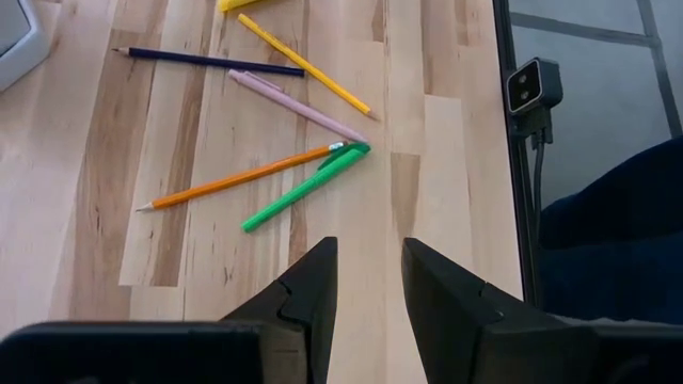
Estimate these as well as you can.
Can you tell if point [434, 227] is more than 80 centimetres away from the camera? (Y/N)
N
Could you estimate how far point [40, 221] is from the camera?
27.5 centimetres
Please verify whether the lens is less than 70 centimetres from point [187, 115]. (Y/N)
Y
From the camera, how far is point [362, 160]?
34.1 centimetres
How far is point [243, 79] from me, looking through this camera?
33.2 centimetres
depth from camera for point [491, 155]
37.3 centimetres
